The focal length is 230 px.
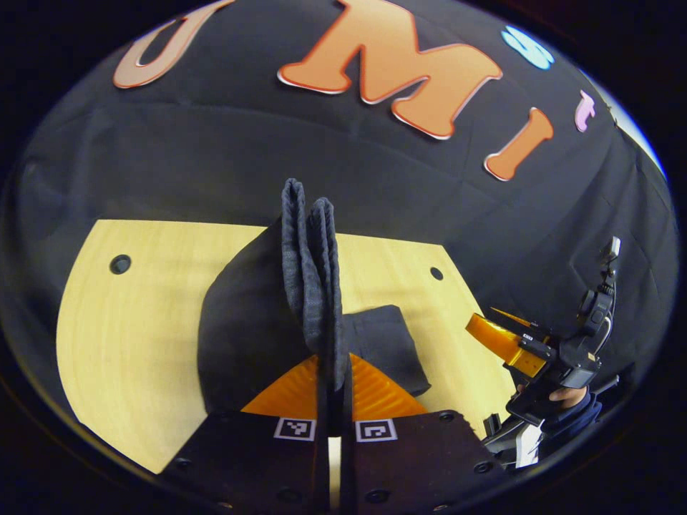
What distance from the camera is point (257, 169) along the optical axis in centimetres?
36.1

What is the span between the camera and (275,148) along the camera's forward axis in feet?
1.079

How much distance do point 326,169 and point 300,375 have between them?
1.230 feet

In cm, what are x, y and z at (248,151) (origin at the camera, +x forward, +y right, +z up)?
(32.9, -16.0, 20.8)

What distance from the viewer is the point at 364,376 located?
10.1cm

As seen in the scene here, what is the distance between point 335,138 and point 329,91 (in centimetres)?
9.4

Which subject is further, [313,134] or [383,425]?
[313,134]

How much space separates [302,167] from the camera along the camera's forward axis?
14.47 inches

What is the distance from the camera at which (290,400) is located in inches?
2.93

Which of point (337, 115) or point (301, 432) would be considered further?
point (337, 115)

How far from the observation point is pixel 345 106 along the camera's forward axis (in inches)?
10.72

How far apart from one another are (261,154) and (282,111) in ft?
0.304

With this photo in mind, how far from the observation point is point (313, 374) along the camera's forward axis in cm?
9.8

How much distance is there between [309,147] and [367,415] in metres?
0.387

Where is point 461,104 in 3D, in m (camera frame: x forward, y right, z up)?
(0.267, 0.204, 0.296)

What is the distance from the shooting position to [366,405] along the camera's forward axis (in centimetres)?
7.4

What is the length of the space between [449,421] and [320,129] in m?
0.391

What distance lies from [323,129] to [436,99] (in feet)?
0.653

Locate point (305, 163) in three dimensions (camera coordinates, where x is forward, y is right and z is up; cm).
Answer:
(36.2, -6.4, 18.5)

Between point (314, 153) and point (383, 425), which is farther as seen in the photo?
point (314, 153)

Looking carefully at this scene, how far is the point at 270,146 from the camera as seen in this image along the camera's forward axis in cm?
32.7
